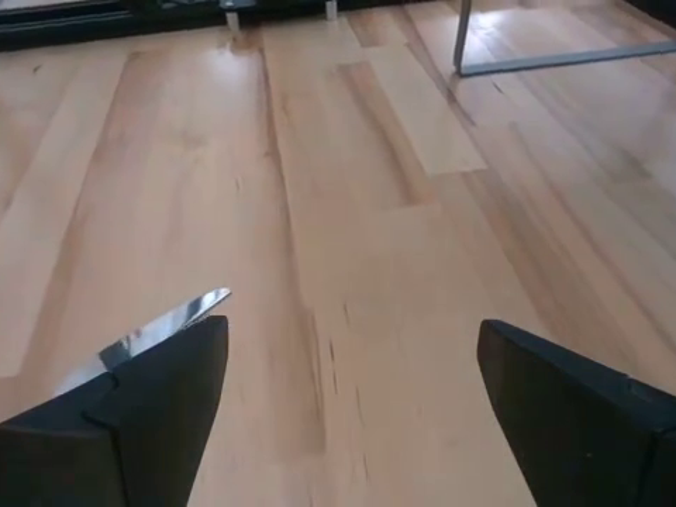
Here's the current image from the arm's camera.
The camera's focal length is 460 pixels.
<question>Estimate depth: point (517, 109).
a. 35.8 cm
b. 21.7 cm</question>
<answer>a.</answer>
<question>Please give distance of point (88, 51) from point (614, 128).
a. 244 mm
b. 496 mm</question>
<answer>b.</answer>
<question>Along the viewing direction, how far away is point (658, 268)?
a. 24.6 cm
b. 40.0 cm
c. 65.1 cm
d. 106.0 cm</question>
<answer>a.</answer>
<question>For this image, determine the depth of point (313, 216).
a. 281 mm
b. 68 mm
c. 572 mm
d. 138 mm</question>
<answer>a.</answer>
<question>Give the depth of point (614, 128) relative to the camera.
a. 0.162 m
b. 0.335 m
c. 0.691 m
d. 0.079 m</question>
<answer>b.</answer>
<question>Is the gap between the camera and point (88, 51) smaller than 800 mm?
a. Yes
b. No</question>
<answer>a.</answer>
